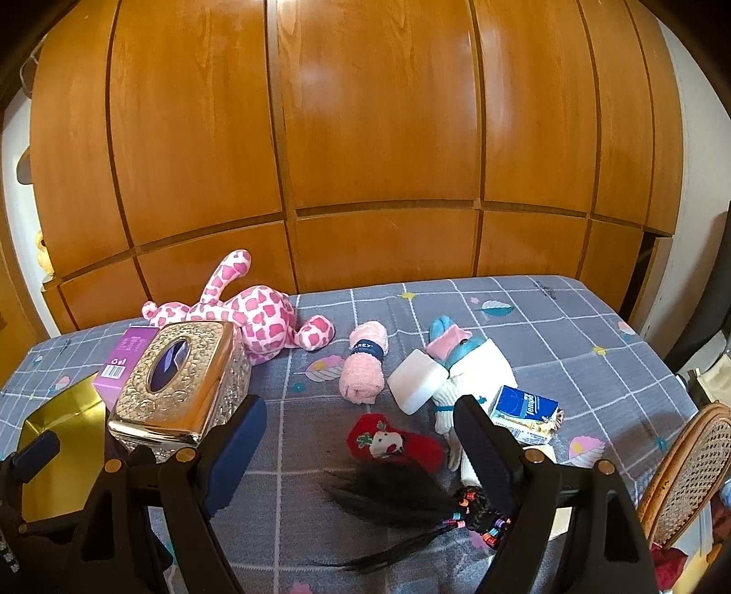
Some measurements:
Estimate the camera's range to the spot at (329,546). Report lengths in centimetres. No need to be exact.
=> Around 19 centimetres.
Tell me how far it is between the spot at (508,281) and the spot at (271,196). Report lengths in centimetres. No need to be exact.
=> I'd say 52 centimetres.
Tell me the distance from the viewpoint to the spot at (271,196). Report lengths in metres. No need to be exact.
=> It's 0.47 metres away.
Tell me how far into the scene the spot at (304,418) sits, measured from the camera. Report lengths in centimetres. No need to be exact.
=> Roughly 31 centimetres.
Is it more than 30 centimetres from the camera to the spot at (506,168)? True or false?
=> true
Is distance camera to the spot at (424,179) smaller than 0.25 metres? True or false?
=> false
